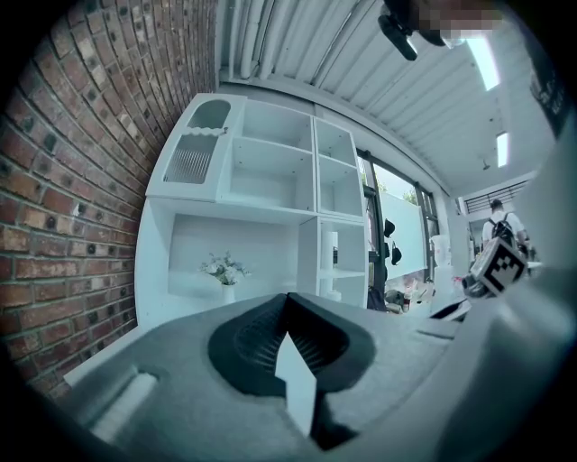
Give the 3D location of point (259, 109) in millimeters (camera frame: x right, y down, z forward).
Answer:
(-167, -686, 640)

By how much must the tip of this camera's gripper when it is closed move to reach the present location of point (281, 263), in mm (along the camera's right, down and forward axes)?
(-43, 158, 665)

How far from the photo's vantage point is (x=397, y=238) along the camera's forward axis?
1708mm

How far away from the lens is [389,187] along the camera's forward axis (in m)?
1.900

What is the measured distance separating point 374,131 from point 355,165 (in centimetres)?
146.8

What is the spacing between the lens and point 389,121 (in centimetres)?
139.4

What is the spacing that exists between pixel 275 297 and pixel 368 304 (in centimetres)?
156.7

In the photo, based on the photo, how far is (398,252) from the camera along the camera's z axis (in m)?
1.593

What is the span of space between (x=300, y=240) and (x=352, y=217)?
0.948 ft

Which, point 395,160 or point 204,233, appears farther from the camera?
point 395,160

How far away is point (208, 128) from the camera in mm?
472

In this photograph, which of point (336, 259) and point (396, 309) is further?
point (396, 309)

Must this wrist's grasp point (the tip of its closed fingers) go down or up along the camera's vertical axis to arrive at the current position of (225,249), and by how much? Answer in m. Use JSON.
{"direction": "down", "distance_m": 0.068}

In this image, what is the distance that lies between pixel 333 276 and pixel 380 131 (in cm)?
209.1

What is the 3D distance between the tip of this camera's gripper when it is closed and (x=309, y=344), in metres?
0.044

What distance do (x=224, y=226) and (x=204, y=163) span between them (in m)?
0.349

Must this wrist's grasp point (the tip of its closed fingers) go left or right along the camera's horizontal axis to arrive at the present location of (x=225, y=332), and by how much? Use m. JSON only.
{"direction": "left", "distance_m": 0.039}

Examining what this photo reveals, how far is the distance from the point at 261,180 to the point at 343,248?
0.631 metres

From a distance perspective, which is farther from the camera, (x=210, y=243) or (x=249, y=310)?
(x=210, y=243)

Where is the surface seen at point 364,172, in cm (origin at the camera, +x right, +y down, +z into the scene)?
(111.4, -78.5, 174.3)

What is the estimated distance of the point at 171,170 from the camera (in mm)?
417

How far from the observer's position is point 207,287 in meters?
0.623

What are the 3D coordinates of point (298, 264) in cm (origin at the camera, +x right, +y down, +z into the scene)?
(5.9, 20.2, 70.3)

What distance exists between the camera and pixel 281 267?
77.1 centimetres

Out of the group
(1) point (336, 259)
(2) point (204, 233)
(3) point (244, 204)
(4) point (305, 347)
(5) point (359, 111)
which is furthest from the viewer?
(5) point (359, 111)

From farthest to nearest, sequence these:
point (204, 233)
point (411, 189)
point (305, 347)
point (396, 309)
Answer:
1. point (411, 189)
2. point (396, 309)
3. point (204, 233)
4. point (305, 347)

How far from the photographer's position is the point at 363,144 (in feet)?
5.369
